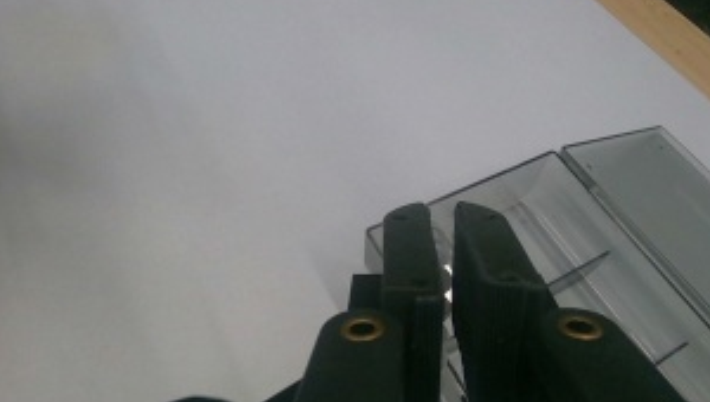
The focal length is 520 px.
What's the camera depth reading for the box @ <640, 249>?
26 centimetres
farther from camera: point <680, 93> than point <701, 367>? (Y/N)
Y
Check if point <128, 140> is closer to camera than point <84, 365>. (Y/N)
N
Relative to point <533, 388>, how far back does point <46, 362> sit?
18 centimetres
the depth at point <607, 65>?
40 centimetres
